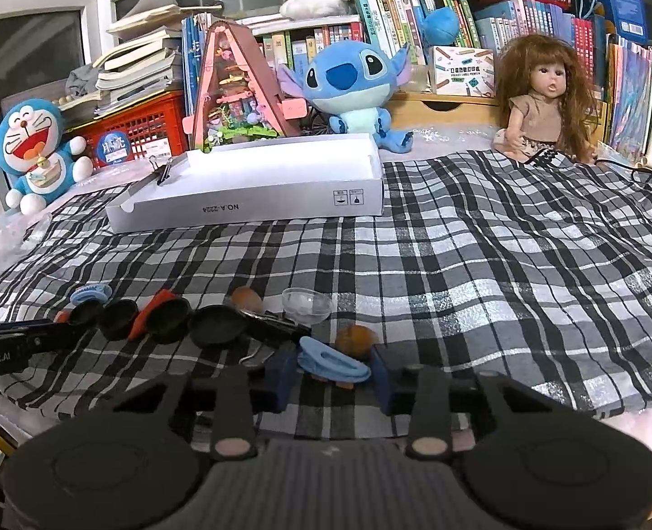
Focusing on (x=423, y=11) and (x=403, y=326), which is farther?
(x=423, y=11)

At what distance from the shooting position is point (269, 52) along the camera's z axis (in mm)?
548

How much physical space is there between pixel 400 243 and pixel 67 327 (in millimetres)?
262

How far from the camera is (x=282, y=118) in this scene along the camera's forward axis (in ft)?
1.657

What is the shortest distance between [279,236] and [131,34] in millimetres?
655

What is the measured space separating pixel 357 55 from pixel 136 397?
1.644 ft

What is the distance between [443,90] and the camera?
533 millimetres

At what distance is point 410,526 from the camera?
0.119ft

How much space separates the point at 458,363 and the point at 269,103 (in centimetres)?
46.5

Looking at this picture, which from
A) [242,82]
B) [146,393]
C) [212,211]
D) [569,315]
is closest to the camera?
[146,393]

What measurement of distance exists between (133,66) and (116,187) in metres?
0.261

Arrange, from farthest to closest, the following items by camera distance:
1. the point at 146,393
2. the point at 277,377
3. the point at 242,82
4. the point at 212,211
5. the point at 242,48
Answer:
1. the point at 242,82
2. the point at 242,48
3. the point at 212,211
4. the point at 277,377
5. the point at 146,393

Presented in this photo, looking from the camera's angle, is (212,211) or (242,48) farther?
(242,48)

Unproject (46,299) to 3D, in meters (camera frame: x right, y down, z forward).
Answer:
(-0.256, 0.031, 0.230)

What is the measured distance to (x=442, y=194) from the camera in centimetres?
31.9

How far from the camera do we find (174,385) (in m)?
0.076

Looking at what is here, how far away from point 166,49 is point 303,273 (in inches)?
22.43

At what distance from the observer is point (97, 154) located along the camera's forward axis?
2.031 ft

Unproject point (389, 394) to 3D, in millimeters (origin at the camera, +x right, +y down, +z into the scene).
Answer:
(17, 36, 87)

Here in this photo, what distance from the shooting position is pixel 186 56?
1.722 ft

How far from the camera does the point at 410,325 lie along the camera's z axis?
0.189m

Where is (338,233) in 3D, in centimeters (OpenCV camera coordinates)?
(1.1, -2.6, 27.7)

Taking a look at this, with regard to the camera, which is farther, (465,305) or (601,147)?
(601,147)
